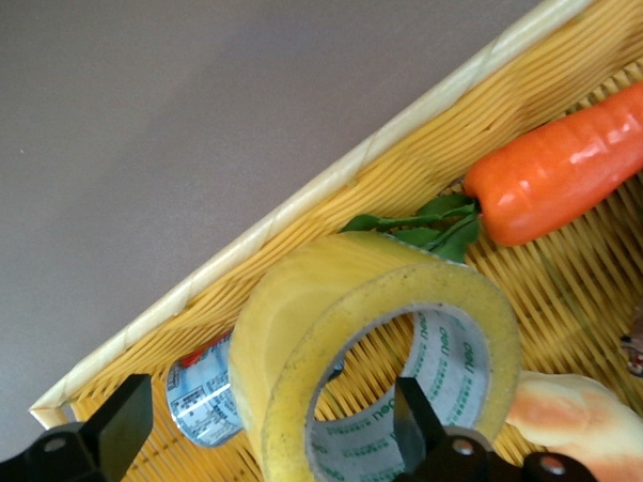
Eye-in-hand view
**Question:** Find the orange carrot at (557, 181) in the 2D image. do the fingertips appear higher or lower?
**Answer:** Lower.

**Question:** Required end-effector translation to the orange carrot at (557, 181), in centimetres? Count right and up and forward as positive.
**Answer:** (10.9, 8.1, 0.4)

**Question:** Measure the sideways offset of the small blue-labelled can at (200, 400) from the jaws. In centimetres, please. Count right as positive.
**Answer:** -3.7

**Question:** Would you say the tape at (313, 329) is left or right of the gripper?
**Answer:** right

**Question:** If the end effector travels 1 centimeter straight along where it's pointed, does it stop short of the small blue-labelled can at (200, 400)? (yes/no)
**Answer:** Yes.

